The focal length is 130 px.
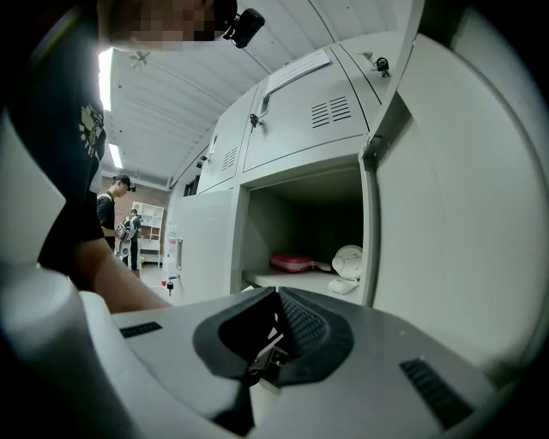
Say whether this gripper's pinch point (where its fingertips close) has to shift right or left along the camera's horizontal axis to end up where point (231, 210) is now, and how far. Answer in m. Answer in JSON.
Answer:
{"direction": "left", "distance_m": 0.099}

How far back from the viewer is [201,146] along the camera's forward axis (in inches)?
80.84

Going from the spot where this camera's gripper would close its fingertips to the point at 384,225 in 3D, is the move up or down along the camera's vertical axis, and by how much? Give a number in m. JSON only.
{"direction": "up", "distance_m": 0.049}

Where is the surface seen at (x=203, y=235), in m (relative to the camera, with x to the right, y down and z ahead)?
(-0.200, 0.037, 0.330)

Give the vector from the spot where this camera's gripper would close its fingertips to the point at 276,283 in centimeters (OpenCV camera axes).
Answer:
(0.8, 7.9, 15.6)

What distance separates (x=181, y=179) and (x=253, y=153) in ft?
13.634

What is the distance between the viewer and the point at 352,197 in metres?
0.341

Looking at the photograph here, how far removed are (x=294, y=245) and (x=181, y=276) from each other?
43.6cm

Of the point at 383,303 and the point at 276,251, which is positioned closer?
the point at 383,303

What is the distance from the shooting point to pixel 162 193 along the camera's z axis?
3.517 meters

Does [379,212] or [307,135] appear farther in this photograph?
[307,135]

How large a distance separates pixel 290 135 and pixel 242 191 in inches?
6.25

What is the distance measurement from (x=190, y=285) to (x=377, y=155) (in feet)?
1.701

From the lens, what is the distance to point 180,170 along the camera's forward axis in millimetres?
2913

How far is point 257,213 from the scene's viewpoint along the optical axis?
357 mm

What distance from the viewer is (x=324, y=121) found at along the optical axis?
6.93 inches

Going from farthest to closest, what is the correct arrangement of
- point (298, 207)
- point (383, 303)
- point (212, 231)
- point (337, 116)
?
point (298, 207) → point (212, 231) → point (337, 116) → point (383, 303)

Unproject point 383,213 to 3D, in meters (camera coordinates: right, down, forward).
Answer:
(0.116, -0.009, 0.116)

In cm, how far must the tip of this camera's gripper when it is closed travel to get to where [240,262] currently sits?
19.9

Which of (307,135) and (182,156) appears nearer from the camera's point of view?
(307,135)

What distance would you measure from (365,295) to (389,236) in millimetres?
70

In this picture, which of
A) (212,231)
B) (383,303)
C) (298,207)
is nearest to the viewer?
(383,303)

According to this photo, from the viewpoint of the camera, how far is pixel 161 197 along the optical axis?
351.0 cm

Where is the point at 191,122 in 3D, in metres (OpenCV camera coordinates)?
(-1.362, -1.610, 1.565)

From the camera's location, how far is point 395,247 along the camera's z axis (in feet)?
0.303

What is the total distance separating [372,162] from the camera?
5.06 inches

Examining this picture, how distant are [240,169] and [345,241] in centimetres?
43.1
